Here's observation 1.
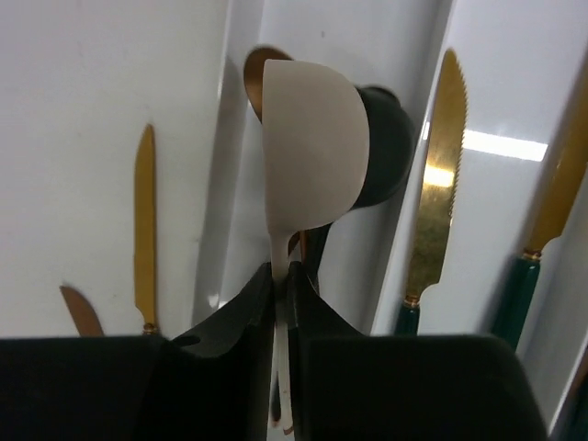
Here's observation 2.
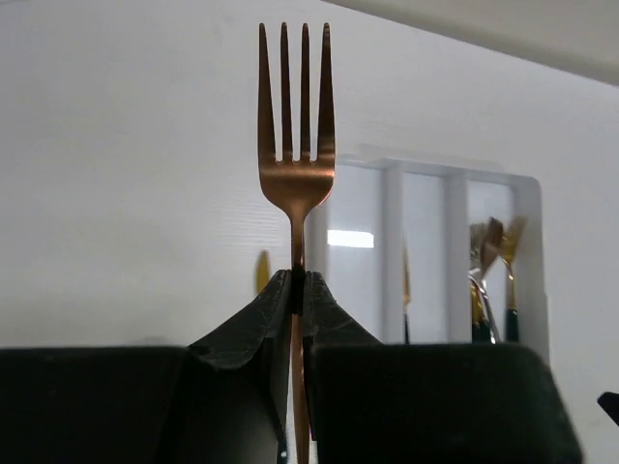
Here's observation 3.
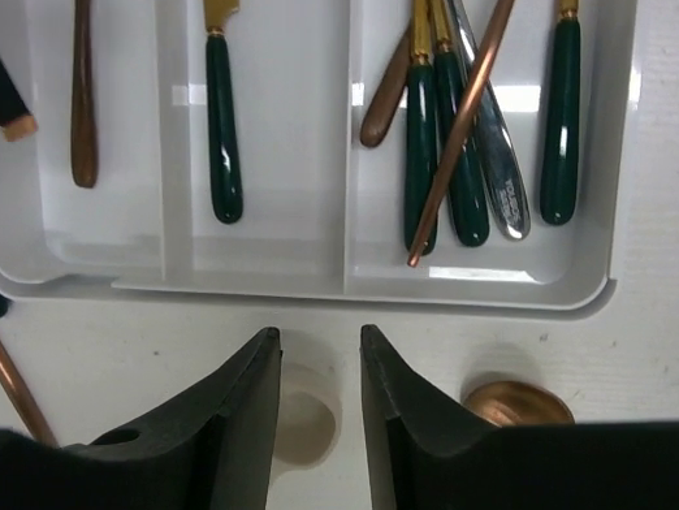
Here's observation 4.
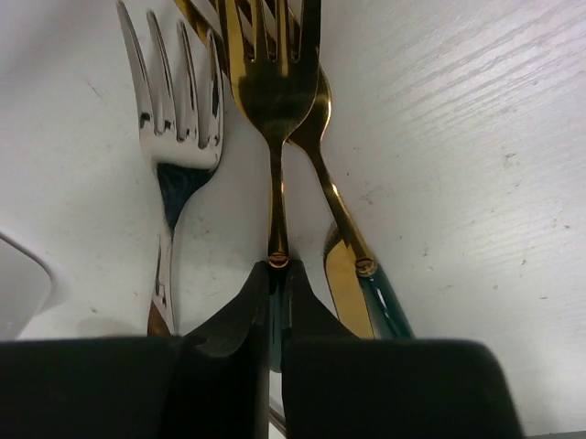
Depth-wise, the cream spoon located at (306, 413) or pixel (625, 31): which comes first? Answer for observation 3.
It looks like pixel (625, 31) is nearer.

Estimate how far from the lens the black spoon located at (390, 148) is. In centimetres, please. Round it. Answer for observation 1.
13 cm or so.

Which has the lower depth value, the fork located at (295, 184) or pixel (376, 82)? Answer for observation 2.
That would be the fork located at (295, 184).

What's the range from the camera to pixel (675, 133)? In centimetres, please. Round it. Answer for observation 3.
22 cm, roughly.

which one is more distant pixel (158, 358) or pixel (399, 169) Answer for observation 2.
Looks like pixel (399, 169).

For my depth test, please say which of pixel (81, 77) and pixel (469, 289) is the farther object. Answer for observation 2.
I think pixel (469, 289).

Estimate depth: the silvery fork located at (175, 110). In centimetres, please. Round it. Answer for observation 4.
About 11 cm from the camera.

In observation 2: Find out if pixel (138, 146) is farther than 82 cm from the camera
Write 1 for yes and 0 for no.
0

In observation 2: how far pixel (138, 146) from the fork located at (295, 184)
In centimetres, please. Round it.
The distance is about 24 cm.

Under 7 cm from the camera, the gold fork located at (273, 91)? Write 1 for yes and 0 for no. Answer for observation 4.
0

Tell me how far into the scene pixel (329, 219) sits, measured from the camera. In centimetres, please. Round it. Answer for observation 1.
Looks like 11 cm.

